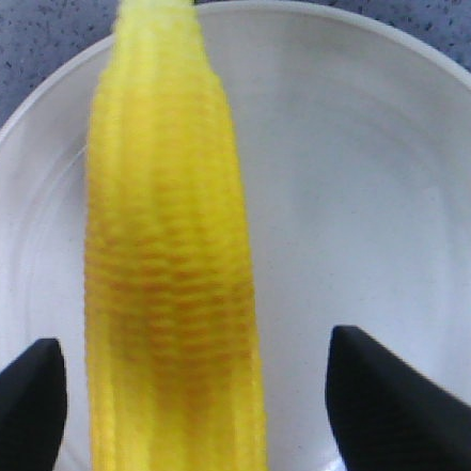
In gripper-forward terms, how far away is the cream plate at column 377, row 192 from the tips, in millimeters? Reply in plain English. In the gripper's forward direction, the gap from the tips to the cream plate at column 377, row 192 measures 64 millimeters.
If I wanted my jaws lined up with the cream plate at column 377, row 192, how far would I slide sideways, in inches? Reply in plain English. Measured left/right from the fingertips, the cream plate at column 377, row 192 sits 2.4 inches to the right.
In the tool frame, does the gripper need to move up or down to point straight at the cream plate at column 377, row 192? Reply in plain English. For pointing at the cream plate at column 377, row 192, the required vertical shift in the gripper frame is up.
